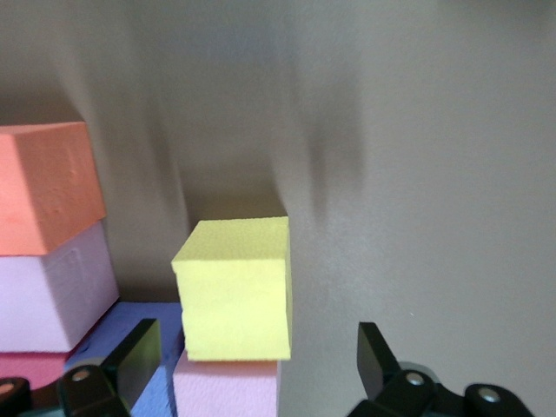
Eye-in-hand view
Q: How would the gripper need to translate, in its own coordinates, for its tips to touch the small matte yellow cube near (x=234, y=289)? No need to be exact. Reply in plain English.
A: Move 1 in to the left, 1 in up and 0 in forward.
